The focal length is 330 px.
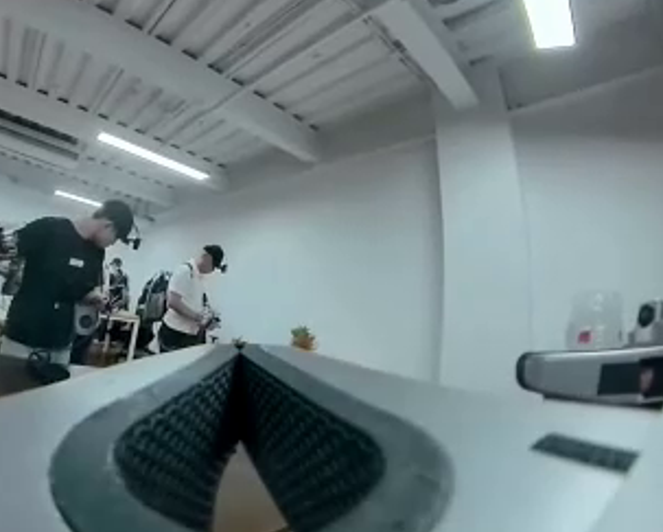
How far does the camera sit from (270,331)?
3.517 meters

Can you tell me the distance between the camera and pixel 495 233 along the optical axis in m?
2.154

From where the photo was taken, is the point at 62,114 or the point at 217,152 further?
the point at 217,152

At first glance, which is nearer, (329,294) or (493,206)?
(493,206)

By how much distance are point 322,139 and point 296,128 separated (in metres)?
0.351

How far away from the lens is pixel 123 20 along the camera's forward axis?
62.65 inches

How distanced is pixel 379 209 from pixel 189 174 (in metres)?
1.879

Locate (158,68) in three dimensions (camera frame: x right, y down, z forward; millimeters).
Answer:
(-1202, -1403, 1862)

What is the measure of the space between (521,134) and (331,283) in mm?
1956

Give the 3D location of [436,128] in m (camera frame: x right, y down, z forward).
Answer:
(0.832, -0.992, 2.403)

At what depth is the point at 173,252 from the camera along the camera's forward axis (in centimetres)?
481.5

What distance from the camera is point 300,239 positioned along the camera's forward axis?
11.096 feet

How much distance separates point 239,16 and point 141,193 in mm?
3876

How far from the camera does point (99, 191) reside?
176.56 inches

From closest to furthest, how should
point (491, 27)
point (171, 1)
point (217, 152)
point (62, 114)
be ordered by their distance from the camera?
point (171, 1) → point (491, 27) → point (62, 114) → point (217, 152)

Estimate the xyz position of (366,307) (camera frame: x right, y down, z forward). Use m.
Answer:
(0.294, 0.348, 2.914)

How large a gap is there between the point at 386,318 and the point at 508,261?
1054mm

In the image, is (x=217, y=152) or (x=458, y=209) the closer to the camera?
(x=458, y=209)

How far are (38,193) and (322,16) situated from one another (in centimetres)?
527.6

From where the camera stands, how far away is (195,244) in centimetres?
447.0

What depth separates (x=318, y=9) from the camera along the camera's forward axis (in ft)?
5.698

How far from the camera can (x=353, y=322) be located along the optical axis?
2.973 metres

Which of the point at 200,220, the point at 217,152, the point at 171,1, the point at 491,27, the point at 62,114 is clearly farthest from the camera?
the point at 200,220
